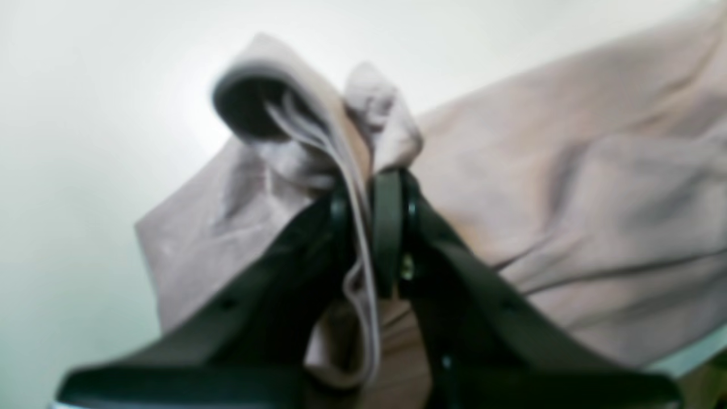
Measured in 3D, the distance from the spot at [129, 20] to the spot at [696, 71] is 36 centimetres.
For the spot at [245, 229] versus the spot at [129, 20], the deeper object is the spot at [129, 20].
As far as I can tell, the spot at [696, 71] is 19 centimetres from the camera.
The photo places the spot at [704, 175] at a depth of 17 centimetres.
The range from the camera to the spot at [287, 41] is 20 centimetres.
